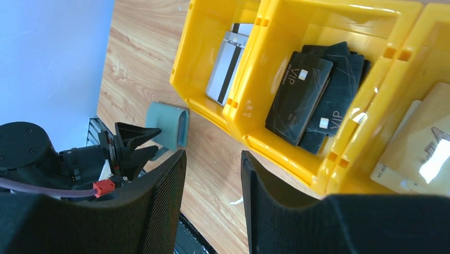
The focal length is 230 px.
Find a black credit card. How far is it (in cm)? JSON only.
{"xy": [303, 84], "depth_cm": 26.1}
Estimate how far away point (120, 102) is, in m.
0.59
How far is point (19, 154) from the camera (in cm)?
24.2
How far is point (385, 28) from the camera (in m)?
0.19
